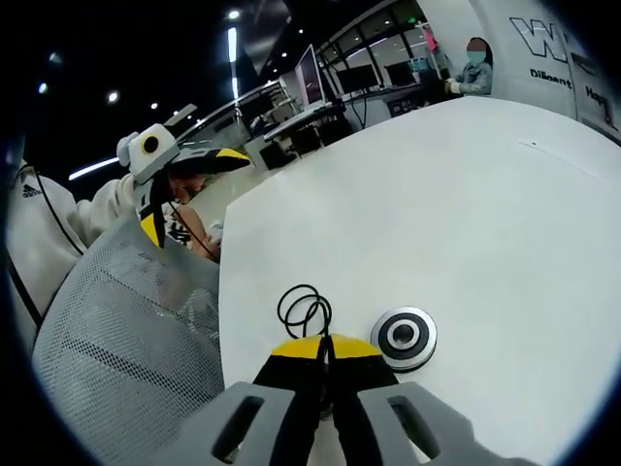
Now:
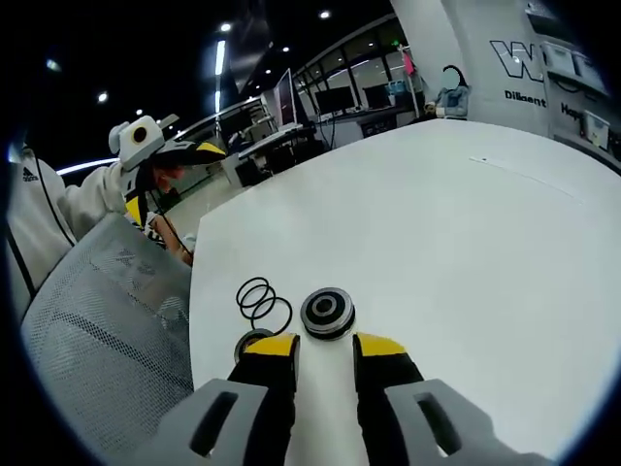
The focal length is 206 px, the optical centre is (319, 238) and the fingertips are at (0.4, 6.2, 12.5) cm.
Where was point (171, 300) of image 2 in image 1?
[197, 292]
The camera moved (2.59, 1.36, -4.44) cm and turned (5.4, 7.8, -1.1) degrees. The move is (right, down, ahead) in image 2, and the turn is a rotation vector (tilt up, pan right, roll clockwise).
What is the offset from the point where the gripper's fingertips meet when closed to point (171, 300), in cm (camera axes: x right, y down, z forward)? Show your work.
Same point in image 1: (197, 292)
Lens distortion: too large to triangulate
Estimated depth: about 23.4 cm
Right of the camera: about -21.8 cm
Down from the camera: about 9.1 cm
From the fingertips = (right, down, depth) - fingertips = (-21.8, 9.1, 23.4) - (0.4, 6.2, 12.5) = (-22.2, 2.9, 10.9) cm
Between the fingers? no
